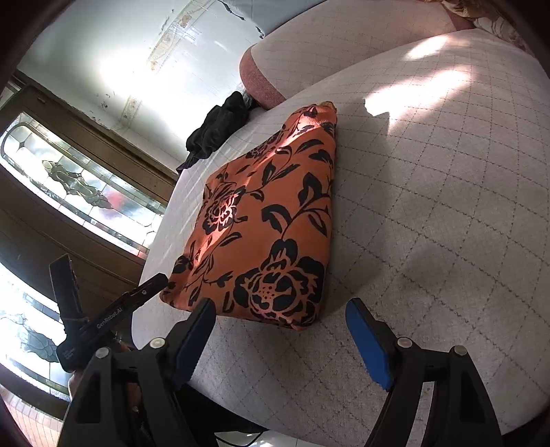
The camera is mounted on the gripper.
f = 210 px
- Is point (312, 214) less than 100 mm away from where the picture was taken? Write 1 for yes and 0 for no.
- 0
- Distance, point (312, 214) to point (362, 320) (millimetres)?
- Approx. 97 mm.
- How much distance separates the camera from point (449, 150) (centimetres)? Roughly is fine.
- Approx. 14 cm.
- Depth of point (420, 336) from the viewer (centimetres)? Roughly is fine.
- Approx. 11 cm.
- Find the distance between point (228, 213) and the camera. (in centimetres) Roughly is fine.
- Approx. 26 cm.
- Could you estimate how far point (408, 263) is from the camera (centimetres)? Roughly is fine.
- Approx. 14 cm.
